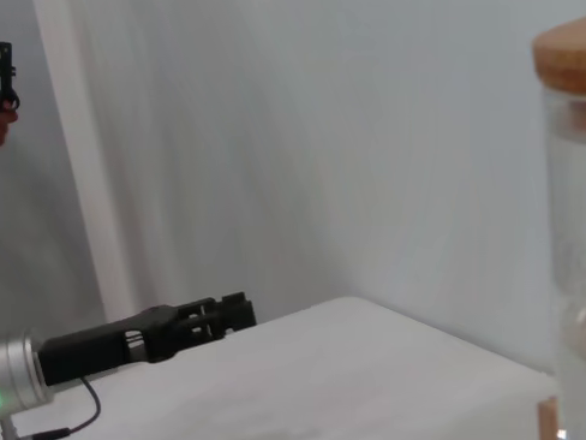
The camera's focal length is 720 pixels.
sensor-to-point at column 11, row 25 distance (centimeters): 141
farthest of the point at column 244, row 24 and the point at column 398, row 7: point at column 244, row 24
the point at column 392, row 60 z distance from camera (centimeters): 75
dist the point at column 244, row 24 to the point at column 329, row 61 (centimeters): 20
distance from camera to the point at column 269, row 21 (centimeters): 93
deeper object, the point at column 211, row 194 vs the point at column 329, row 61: point at column 211, row 194
